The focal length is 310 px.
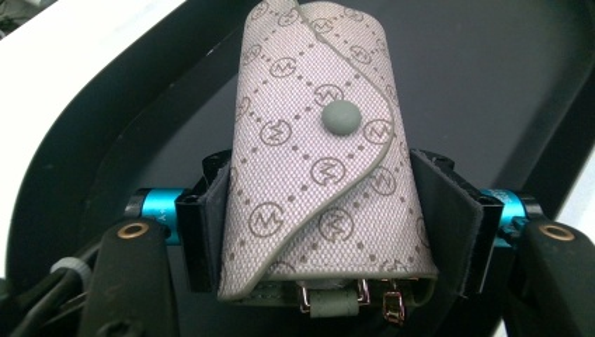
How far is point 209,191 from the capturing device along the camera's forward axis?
0.251 feet

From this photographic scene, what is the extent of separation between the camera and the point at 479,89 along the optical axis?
0.142 meters

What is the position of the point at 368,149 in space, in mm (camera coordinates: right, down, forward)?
(19, -5, 81)

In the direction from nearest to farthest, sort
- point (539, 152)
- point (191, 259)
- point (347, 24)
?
point (191, 259) → point (347, 24) → point (539, 152)

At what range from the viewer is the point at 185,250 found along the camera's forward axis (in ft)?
0.242

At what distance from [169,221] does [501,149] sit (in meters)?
0.134

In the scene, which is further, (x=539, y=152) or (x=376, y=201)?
(x=539, y=152)

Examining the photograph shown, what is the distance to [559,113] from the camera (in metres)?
0.136

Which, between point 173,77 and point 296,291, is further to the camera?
point 173,77

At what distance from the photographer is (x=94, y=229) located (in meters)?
0.119

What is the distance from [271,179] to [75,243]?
87 mm

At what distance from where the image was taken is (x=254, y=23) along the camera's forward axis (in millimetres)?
107

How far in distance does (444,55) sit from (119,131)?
0.154 metres

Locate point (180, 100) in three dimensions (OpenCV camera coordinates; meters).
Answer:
(-0.053, -0.031, 0.138)

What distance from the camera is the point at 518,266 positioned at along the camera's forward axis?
0.069 metres

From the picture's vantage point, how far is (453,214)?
76 mm

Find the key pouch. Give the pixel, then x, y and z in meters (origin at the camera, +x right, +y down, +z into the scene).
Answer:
(323, 153), at (0.007, -0.004, 0.080)

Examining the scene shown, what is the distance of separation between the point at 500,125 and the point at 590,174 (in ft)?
0.128
